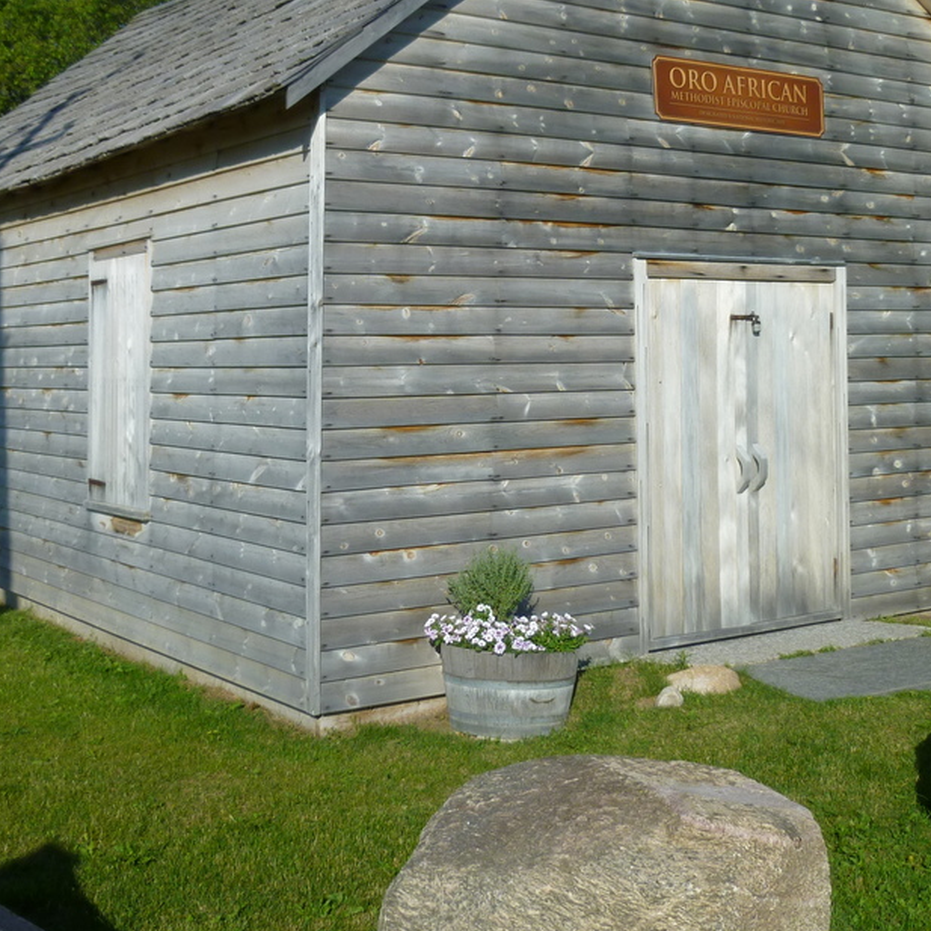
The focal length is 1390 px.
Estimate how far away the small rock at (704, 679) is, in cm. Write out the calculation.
Opposite edges: (666, 680), (740, 680)
True size ≈ 38.9 cm
Size in pixels = 740 - 666 = 74 px
Distance from the camera = focal length · true size / size in pixels = 1390 · 38.9 / 74 = 730.7 cm
